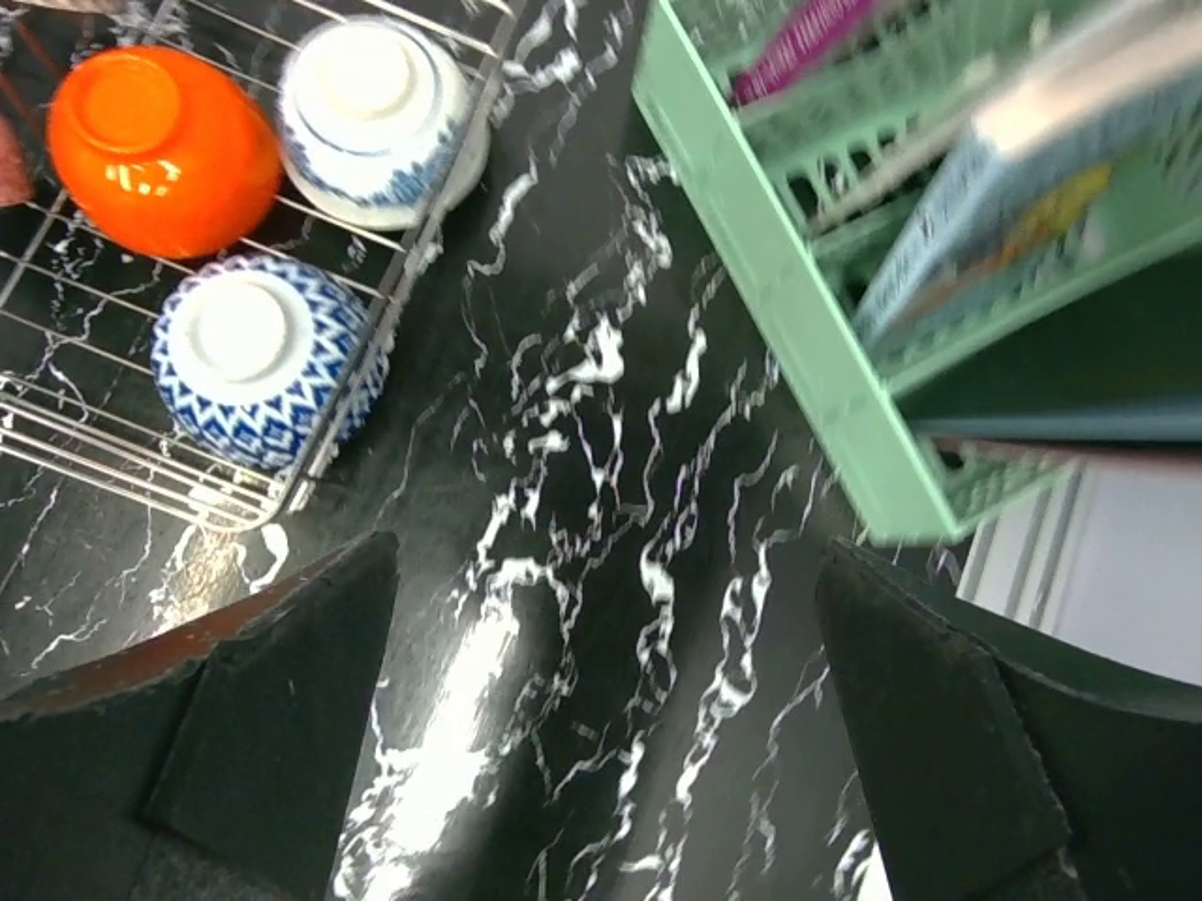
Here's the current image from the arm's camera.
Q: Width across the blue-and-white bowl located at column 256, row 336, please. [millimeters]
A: 90mm
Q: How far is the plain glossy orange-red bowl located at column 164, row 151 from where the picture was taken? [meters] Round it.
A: 0.36m
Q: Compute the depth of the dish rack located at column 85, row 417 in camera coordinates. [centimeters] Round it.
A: 42cm
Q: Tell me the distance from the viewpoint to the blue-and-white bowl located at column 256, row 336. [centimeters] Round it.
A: 35cm
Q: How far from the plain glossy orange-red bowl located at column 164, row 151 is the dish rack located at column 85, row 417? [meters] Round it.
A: 0.16m
